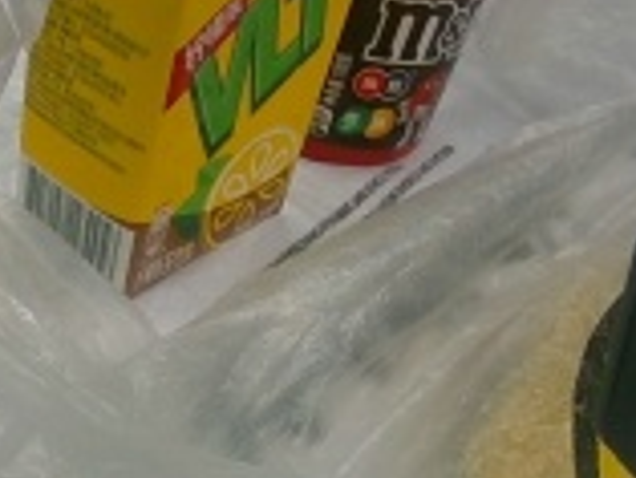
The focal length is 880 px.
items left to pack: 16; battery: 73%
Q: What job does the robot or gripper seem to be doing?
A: Possibly handling or bagging groceries
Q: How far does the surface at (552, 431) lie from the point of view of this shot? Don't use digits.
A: eighteen centimetres
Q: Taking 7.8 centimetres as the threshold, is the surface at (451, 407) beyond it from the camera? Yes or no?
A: yes
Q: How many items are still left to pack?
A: There are 16 items left to pack.
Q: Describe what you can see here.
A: A yellow drink carton with green lettering and a dark brown M&M's container sit on a white surface among crumpled clear plastic, with part of a dark green and yellow object at the right edge.
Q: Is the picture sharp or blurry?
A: It is rather blurry, with soft edges and small print that is hard to read.
